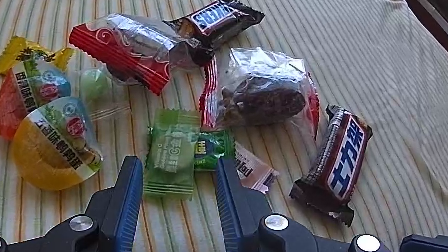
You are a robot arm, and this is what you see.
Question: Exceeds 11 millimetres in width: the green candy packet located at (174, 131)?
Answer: Yes.

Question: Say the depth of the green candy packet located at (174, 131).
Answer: 153 millimetres.

